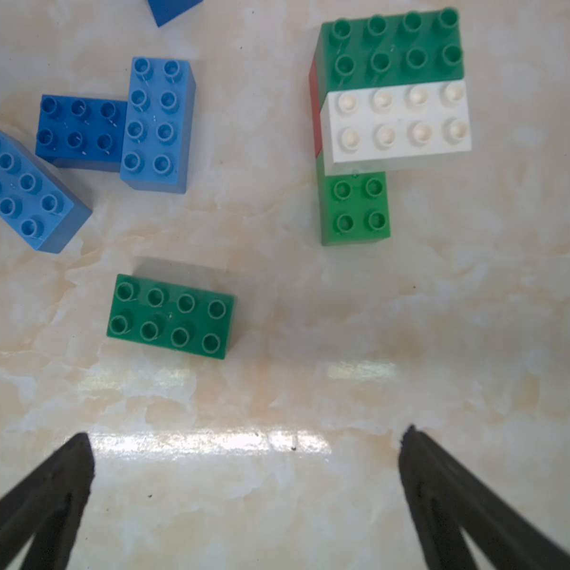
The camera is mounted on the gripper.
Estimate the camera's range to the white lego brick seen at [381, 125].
I'd estimate 15.3 cm.
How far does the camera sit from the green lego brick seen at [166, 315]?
It's 17.0 cm away.
